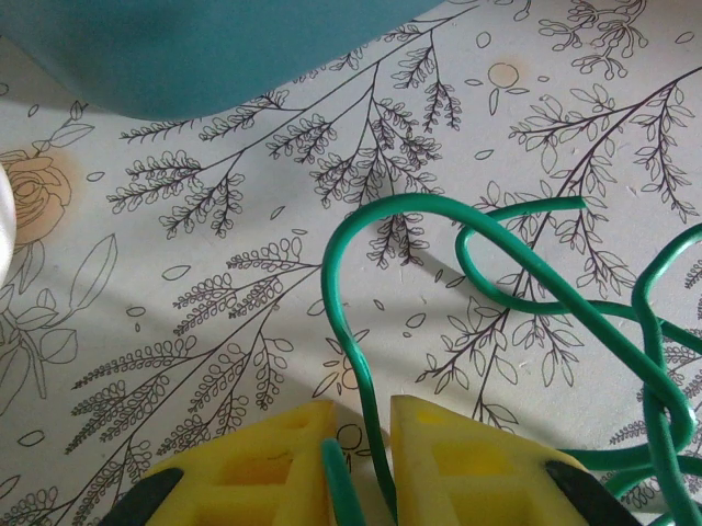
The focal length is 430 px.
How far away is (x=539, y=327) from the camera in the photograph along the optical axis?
0.336ft

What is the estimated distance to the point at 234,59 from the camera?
97 mm

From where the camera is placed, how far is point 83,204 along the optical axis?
11.1 cm

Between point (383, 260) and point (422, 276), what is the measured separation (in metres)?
0.011

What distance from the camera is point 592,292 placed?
105mm

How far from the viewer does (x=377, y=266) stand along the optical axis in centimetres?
10.7

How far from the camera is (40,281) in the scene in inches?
4.14

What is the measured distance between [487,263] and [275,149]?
0.064 metres

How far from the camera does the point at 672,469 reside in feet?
0.239

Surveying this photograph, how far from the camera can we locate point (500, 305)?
0.341ft

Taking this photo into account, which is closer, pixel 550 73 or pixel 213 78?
pixel 213 78

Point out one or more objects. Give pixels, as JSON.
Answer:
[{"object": "green cable", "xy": [339, 251]}]

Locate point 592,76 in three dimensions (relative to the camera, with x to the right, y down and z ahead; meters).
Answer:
(0.070, -0.055, 0.124)

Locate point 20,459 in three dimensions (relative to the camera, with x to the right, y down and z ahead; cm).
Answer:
(-7.4, 4.3, 9.3)

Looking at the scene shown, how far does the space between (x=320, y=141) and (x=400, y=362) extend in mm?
62

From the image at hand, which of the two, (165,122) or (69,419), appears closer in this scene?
(69,419)

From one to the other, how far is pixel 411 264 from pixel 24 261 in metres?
0.098
